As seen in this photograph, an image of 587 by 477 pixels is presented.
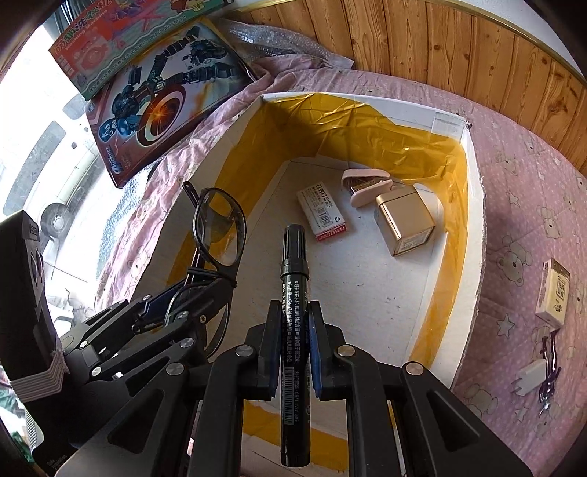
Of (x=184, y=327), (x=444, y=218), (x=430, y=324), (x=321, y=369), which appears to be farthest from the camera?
(x=444, y=218)

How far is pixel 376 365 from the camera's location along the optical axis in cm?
6.7

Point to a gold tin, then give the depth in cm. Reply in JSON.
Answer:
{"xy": [407, 224], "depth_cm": 18.8}

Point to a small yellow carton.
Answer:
(556, 292)

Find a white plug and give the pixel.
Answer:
[530,372]

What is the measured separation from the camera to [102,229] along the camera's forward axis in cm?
41.3

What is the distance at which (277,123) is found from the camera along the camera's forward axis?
0.246 metres

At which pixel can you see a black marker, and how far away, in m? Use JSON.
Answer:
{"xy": [294, 294], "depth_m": 0.115}

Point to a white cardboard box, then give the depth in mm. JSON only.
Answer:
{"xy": [473, 228], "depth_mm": 111}

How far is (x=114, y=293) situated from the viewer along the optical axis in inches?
12.67

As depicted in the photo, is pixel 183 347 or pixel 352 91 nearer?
pixel 183 347

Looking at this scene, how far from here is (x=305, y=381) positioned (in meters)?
0.092

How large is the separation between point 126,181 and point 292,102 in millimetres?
461

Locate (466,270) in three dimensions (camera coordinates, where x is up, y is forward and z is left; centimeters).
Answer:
(-1.4, 10.8, -10.6)

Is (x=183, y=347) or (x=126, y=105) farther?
(x=126, y=105)

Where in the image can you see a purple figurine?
(549, 358)

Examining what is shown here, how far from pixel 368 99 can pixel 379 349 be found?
0.786 feet

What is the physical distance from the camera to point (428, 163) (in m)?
0.202

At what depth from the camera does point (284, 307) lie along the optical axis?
11.3 centimetres

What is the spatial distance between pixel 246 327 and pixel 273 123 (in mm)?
242

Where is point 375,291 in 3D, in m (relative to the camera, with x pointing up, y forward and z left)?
(-0.043, 0.216, -0.083)

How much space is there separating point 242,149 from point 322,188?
0.104 m

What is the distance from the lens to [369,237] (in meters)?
0.241
